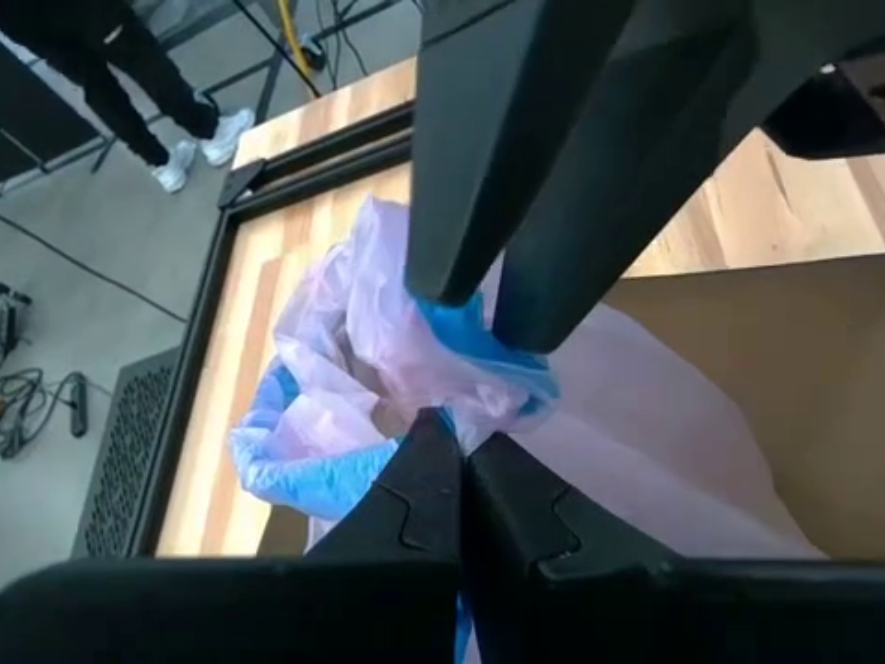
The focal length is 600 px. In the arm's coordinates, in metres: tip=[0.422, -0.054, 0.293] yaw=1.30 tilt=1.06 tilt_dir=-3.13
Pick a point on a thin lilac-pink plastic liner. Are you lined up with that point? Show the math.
Thin lilac-pink plastic liner: pixel (364, 351)
Going straight down, the gripper lands at: (668, 661)
Offset right in the image ≈ -0.016 m
Offset up in the image ≈ 0.020 m
Image right, in the arm's axes = (cos(yaw), sin(yaw)) = (cos(1.30), sin(1.30)) = (0.267, 0.964)
Image up, in the arm's axes = (-sin(yaw), cos(yaw)) = (-0.964, 0.267)
Move = offset right * image right + offset up * image up = -0.016 * (0.267, 0.964) + 0.020 * (-0.964, 0.267) = (-0.024, -0.010) m
Target = tip + move = (0.422, -0.054) + (-0.024, -0.010) = (0.398, -0.064) m
Distance to move = sqrt((-0.024)^2 + (-0.010)^2) = 0.026 m
Lined up (within 0.02 m)? 0.026 >= 0.02, so no
